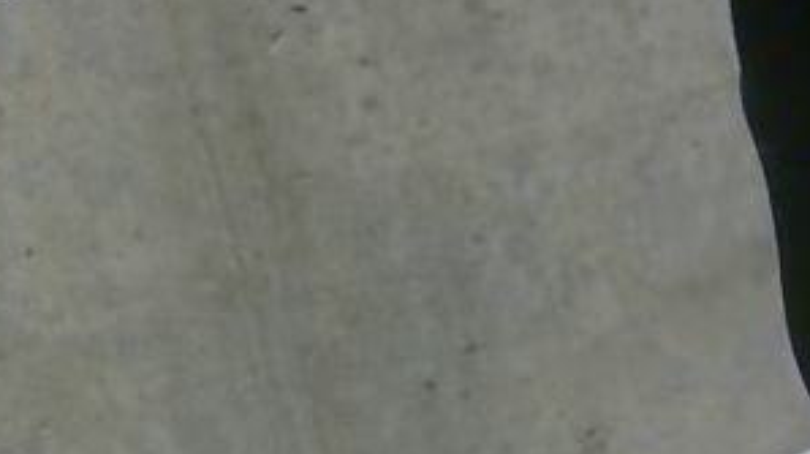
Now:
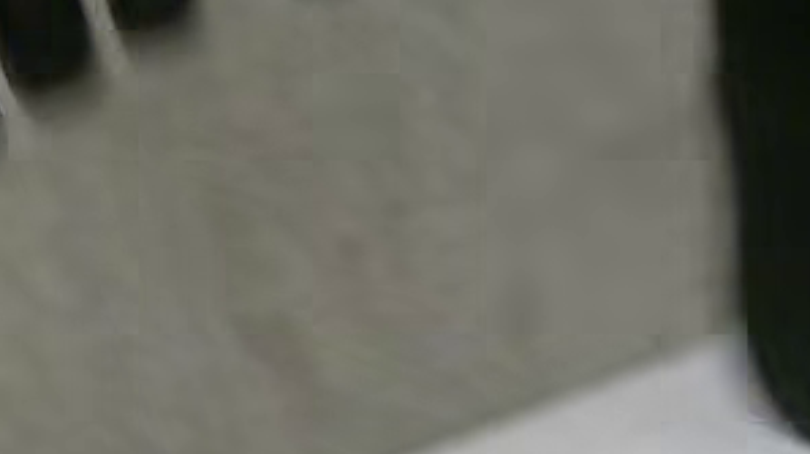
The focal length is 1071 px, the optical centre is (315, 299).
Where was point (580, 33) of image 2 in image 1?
[640, 176]
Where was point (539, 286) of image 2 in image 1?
[608, 413]
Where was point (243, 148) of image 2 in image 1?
[331, 307]
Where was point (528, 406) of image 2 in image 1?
out of view
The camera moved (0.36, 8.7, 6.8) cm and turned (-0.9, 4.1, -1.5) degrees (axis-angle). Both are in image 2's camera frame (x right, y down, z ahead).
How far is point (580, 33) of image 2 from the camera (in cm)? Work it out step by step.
In image 1: (640, 176)
Lens distortion: small
Corrected for the turn = (640, 176) rotated by (0.9, -4.1, 1.5) degrees = (562, 169)
Parallax in y = 169 - 33 = 136 px
Pixels from centre = 169 - 299 = -130 px
Depth = (focal length * move down - pixels from centre * move ahead) / parallax = (1071 * 8.7 - (-130) * 6.8) / 136 = (9317.7 - (-884)) / 136 = 10201.7 / 136 = 75.0 cm
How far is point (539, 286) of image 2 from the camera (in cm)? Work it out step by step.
In image 1: (608, 413)
Lens distortion: small
Corrected for the turn = (608, 413) rotated by (0.9, -4.1, 1.5) degrees = (524, 401)
Parallax in y = 401 - 286 = 115 px
Pixels from centre = 401 - 299 = 102 px
Depth = (focal length * move down - pixels from centre * move ahead) / parallax = (1071 * 8.7 - 102 * 6.8) / 115 = (9317.7 - 693.6) / 115 = 8624.1 / 115 = 75.0 cm
